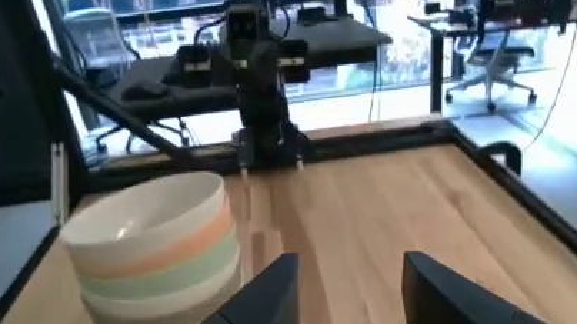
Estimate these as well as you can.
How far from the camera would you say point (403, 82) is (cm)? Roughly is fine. 379 centimetres
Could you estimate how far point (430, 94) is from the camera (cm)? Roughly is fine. 300 centimetres
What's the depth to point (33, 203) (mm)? 894 millimetres
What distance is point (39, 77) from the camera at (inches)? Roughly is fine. 32 inches
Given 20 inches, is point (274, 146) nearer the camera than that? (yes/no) no
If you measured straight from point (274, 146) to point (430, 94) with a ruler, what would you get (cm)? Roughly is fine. 234 centimetres
